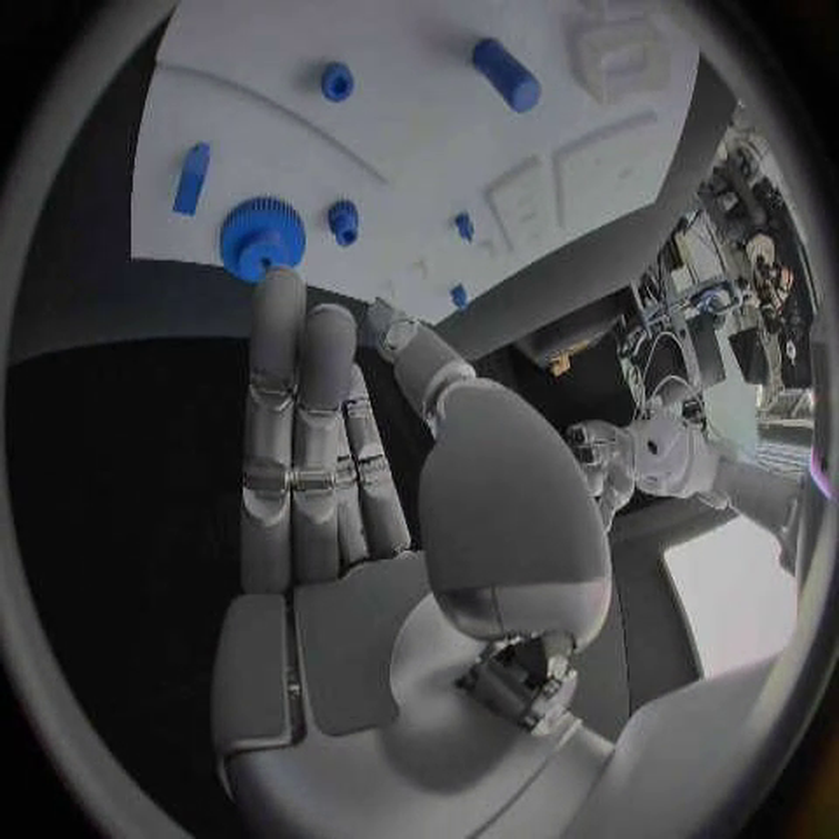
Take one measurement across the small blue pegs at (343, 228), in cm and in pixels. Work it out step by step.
Physical span: about 2.7 cm
Edge pixels: (343, 200), (343, 245)
Span in pixels = 245 - 200 = 45 px
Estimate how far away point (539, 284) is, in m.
0.354
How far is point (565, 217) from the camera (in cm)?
19.3
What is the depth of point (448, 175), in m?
0.133
